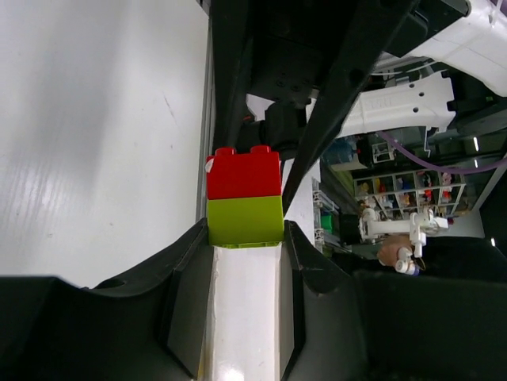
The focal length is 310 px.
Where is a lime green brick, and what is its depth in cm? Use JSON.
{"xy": [240, 222], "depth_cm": 13.0}
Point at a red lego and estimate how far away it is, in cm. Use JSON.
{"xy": [243, 175], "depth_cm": 13.3}
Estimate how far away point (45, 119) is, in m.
0.274
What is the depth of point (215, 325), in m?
0.441
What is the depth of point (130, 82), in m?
0.369
